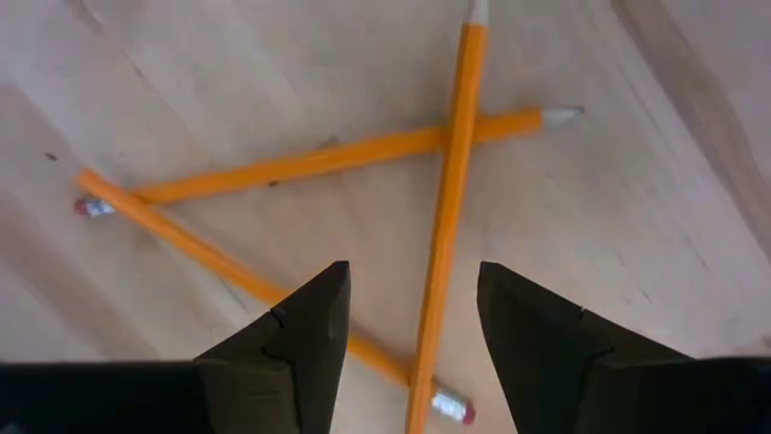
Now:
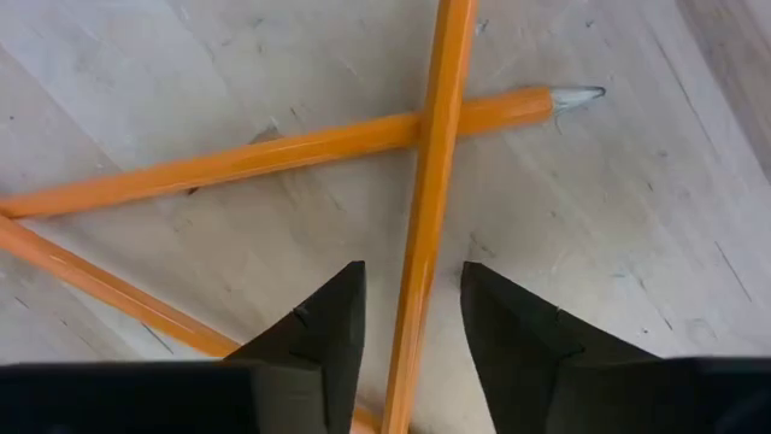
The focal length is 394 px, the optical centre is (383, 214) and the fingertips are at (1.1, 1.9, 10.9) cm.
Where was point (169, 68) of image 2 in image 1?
[259, 91]
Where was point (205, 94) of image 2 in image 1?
[285, 111]
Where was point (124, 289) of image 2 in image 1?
[221, 257]
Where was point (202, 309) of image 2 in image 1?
[274, 273]
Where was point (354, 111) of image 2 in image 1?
[395, 124]
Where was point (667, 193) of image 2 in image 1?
[639, 188]
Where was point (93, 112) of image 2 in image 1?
[204, 123]
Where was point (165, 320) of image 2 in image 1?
[245, 278]
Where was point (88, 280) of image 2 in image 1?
[195, 248]
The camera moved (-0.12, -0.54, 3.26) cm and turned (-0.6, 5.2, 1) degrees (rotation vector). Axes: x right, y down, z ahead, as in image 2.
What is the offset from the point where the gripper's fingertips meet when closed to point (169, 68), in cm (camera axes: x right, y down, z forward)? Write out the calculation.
In image 1: (259, 91)
Lens distortion: small
With the camera's turn undone = (259, 91) rotated by (0.6, -5.2, -1) degrees = (216, 85)
Parallax in x = 216 - 169 = 47 px
Pixels from centre = 216 - 383 = -167 px
Depth = (focal length · move right - pixels from centre · move ahead) / parallax = (394 · (-0.12) - (-167) · 3.26) / 47 = (-47.28 - (-544.42)) / 47 = 497.14 / 47 = 10.6 cm
Right of the camera = (x - centre x) · depth / focal length = (169 - 383) · 10.6 / 394 = -5.8 cm
Down from the camera = (y - centre y) · depth / focal length = (68 - 214) · 10.6 / 394 = -3.9 cm
Offset = (right, down, depth) - fingertips = (-5.8, -3.9, 10.6) - (1.1, 1.9, 10.9) = (-6.9, -5.8, -0.3) cm
Would closing now pinch that exact spot? no
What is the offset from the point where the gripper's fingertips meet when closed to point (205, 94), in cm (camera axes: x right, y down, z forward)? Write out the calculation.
In image 1: (285, 111)
Lens distortion: small
With the camera's turn undone = (285, 111) rotated by (0.6, -5.2, -1) degrees = (244, 106)
Parallax in x = 244 - 205 = 39 px
Pixels from centre = 244 - 383 = -139 px
Depth = (focal length · move right - pixels from centre · move ahead) / parallax = (394 · (-0.12) - (-139) · 3.26) / 39 = (-47.28 - (-453.14)) / 39 = 405.86 / 39 = 10.4 cm
Right of the camera = (x - centre x) · depth / focal length = (205 - 383) · 10.4 / 394 = -4.7 cm
Down from the camera = (y - centre y) · depth / focal length = (94 - 214) · 10.4 / 394 = -3.2 cm
Offset = (right, down, depth) - fingertips = (-4.7, -3.2, 10.4) - (1.1, 1.9, 10.9) = (-5.8, -5.1, -0.5) cm
Would closing now pinch that exact spot? no
